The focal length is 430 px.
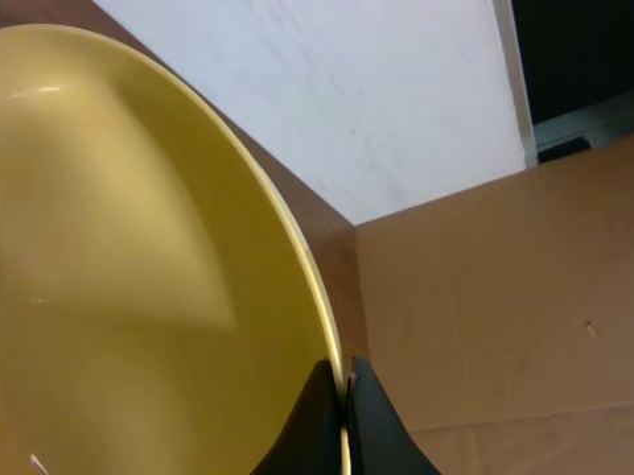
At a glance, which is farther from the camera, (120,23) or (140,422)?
(120,23)

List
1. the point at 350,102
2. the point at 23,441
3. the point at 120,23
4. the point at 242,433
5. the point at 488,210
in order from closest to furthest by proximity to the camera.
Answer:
1. the point at 242,433
2. the point at 23,441
3. the point at 120,23
4. the point at 350,102
5. the point at 488,210

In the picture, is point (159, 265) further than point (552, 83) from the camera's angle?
No

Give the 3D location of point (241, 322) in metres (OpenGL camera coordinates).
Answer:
(-0.020, -0.023, -0.116)

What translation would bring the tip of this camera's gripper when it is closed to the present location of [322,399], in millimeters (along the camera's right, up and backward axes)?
(-2, 7, 21)

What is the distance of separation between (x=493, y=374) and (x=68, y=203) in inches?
26.49

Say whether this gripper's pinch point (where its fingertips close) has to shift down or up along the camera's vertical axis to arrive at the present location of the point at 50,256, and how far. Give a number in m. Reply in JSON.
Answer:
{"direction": "up", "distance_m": 0.029}

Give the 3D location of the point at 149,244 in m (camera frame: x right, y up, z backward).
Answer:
(-0.048, -0.002, -0.124)

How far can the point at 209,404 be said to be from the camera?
124mm

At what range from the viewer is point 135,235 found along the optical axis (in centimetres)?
12.5

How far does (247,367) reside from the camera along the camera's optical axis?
0.117 m

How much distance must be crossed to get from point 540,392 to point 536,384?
0.012 meters

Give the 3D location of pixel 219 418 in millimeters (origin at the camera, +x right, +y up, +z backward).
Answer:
(-28, -52, -123)

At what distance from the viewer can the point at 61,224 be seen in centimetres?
13.1

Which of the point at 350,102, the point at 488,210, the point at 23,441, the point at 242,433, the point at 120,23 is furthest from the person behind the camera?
the point at 488,210

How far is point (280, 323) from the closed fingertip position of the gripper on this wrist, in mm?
23

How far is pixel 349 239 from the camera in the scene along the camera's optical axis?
33.59 inches

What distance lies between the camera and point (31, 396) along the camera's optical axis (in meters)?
0.143

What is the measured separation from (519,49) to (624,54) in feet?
0.555

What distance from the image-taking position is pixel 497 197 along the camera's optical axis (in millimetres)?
744

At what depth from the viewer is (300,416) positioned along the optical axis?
68 mm

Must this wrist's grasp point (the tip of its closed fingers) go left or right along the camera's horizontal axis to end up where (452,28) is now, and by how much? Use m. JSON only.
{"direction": "right", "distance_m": 0.155}

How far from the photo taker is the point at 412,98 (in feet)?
1.903

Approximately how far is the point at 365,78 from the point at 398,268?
1.243 feet

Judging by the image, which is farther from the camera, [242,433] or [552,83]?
[552,83]

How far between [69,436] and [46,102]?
104mm

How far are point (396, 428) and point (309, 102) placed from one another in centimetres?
54.8
